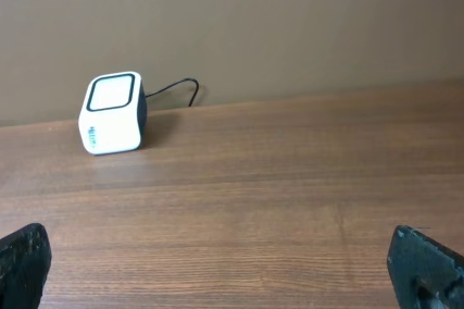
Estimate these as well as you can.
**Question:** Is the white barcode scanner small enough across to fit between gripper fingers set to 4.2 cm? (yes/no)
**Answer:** No

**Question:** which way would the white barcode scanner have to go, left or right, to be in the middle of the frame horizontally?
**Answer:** Right

